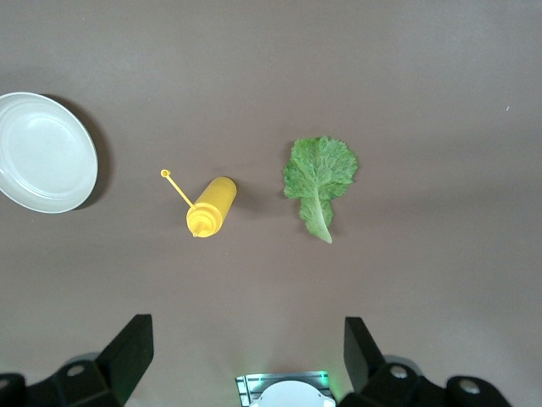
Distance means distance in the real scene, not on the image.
how far away is point (227, 342) from point (190, 182)

Around 34.2 cm

How far off is point (227, 342) from whoever took this picture?

Around 67.0 cm

Depth reading at point (20, 179)?

Around 56.2 cm

camera distance: point (220, 121) less than point (29, 342)? Reply YES or NO.

YES

Let me know the depth of point (190, 182).

Around 55.9 cm

From this vantage point, how far off is point (8, 248)?

Around 62.0 cm

